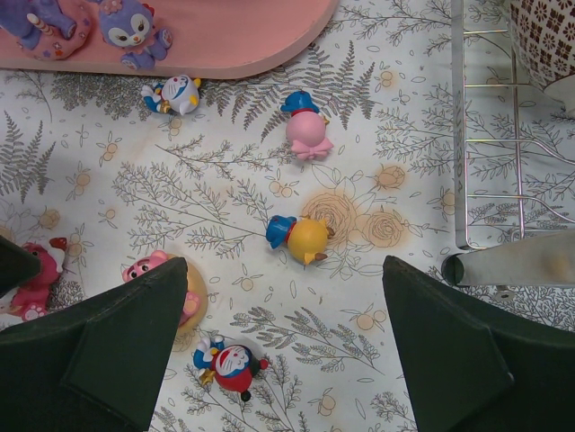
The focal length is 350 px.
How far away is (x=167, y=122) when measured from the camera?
0.301m

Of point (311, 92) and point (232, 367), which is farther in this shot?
point (311, 92)

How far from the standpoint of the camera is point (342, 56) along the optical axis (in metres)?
0.287

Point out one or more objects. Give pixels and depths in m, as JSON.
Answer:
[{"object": "blue hat", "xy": [280, 231], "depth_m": 0.244}, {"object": "red-and-blue toy", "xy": [231, 364], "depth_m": 0.228}]

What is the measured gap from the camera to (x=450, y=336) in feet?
0.285

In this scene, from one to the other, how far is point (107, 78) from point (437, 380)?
1.148 ft

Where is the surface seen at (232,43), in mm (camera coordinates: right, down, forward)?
(-43, -137, 272)

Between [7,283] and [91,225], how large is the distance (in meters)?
0.077

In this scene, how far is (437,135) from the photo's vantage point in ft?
0.863

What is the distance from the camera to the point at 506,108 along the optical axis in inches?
10.19

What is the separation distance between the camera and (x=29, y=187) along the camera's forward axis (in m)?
0.310

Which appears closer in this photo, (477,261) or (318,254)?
(477,261)

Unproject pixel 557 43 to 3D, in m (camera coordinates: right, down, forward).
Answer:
(0.134, -0.088, 0.174)

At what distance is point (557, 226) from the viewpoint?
23.8cm

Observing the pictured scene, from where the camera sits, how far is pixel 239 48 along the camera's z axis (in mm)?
271

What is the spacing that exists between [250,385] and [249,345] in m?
0.031

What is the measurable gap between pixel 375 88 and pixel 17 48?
0.309 m

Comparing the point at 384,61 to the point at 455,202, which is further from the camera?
the point at 384,61
